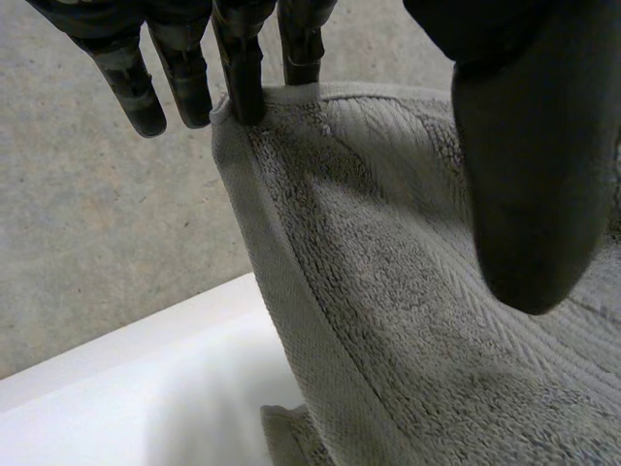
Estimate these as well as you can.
Would you say the point at (x=137, y=360) sits under 20 cm away from the camera? Return a boolean. false
What's the distance between the point at (x=210, y=30) and the point at (x=117, y=173), in centimetres? 23 cm
which is deeper the point at (x=117, y=173) or the point at (x=155, y=388) the point at (x=117, y=173)
What's the distance to the point at (x=210, y=30) from the camera position, in centimetres? 52 cm
checking depth order, the point at (x=183, y=267) or the point at (x=168, y=416) nearer the camera? the point at (x=168, y=416)
how far away is the point at (x=143, y=278) from the camera in this shot
Answer in centimetres. 52 cm
